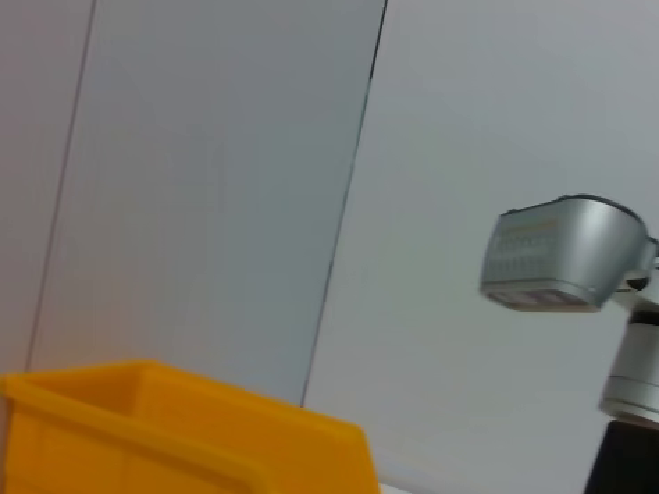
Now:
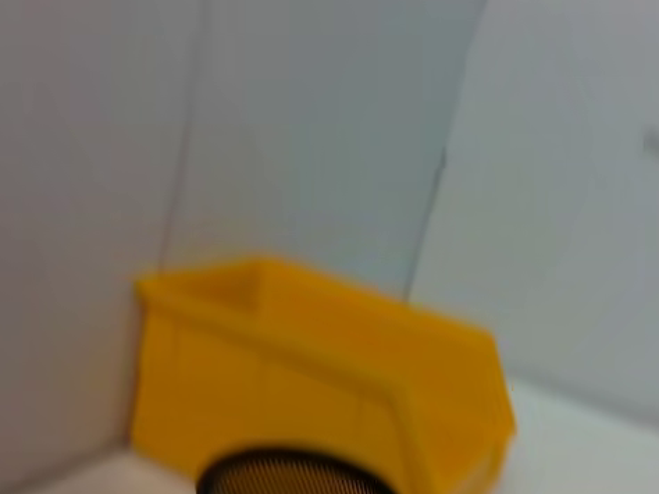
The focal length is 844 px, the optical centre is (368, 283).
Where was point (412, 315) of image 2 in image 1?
[287, 415]
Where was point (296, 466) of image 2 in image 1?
out of view
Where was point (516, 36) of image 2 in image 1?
[398, 164]
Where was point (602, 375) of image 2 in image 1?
[492, 484]
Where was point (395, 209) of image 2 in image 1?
[287, 323]
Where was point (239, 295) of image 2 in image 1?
[116, 401]
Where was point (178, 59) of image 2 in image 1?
[52, 166]
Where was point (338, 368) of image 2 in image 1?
[198, 459]
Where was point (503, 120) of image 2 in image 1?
[390, 239]
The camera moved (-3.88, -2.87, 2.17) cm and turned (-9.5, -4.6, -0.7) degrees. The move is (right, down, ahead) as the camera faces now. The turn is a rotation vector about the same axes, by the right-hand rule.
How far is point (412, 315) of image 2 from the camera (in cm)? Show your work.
Match in image 1: (287, 415)
Lens distortion: small
Corrected for the turn = (287, 415) rotated by (9.5, 4.6, 0.7) degrees = (355, 273)
Parallax in x = 355 - 412 = -57 px
Pixels from centre = 355 - 368 = -13 px
Depth = (focal length * move right - pixels from centre * move ahead) / parallax = (844 * (-3.88) - (-13) * 2.17) / (-57) = (-3274.72 - (-28.21)) / (-57) = -3246.51 / (-57) = 57.0 cm
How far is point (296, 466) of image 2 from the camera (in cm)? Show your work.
Match in image 1: out of view, so can't triangulate
Depth by eye ~ 36.9 cm
